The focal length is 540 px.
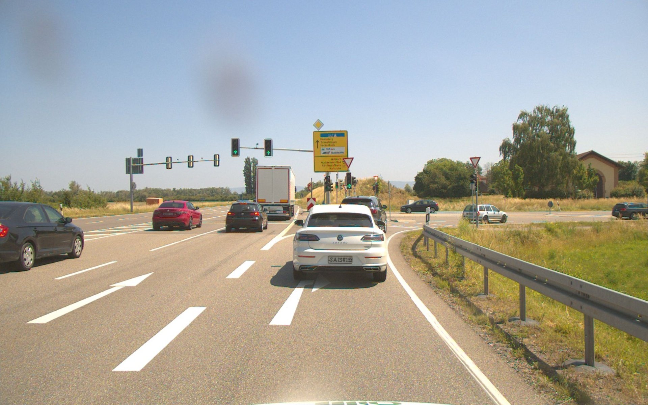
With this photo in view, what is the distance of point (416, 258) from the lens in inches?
575

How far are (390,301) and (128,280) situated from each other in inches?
205

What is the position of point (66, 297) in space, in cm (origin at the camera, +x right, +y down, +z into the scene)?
(-420, 150, 873)

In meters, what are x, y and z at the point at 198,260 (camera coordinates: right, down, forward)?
(-3.34, 1.50, 13.99)

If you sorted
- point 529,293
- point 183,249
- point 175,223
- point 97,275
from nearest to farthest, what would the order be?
point 529,293 < point 97,275 < point 183,249 < point 175,223

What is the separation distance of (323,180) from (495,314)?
60.6 m

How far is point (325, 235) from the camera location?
31.6ft

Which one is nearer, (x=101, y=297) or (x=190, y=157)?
(x=101, y=297)

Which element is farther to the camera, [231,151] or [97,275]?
[231,151]

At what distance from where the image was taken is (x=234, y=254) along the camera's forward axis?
15.4 metres

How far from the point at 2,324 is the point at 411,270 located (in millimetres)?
7972

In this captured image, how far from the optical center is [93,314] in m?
7.33

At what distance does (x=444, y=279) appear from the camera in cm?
1071

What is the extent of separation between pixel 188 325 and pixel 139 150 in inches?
2391

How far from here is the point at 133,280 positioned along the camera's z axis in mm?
10575

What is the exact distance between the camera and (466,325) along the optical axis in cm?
691

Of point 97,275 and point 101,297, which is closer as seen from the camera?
point 101,297

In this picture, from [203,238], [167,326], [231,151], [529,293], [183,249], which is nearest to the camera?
[167,326]

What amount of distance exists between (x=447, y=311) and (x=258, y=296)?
3006 mm

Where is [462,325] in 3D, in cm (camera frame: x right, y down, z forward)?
(168, 151, 684)

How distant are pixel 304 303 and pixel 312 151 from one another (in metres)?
33.5

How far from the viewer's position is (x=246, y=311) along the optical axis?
7.52m

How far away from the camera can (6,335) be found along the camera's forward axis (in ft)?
20.4
